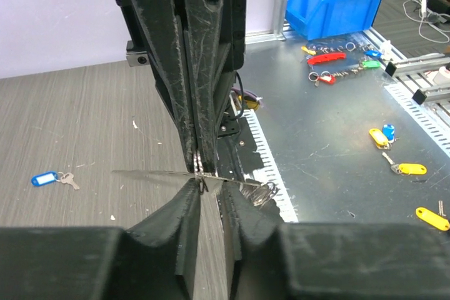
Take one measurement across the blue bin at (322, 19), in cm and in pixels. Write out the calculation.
Actual size: about 25.0 cm
Opposite edges: (287, 20), (373, 20)
Size in pixels = 373 - 287 = 86 px
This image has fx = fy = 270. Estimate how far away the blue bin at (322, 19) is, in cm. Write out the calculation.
Depth = focal length * actual size / size in pixels = 270 * 25.0 / 86 = 78.5 cm
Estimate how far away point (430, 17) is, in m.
2.440
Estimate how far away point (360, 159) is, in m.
0.531
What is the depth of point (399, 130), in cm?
57.3
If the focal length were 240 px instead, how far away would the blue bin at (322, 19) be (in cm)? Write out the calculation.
Depth = focal length * actual size / size in pixels = 240 * 25.0 / 86 = 69.8 cm
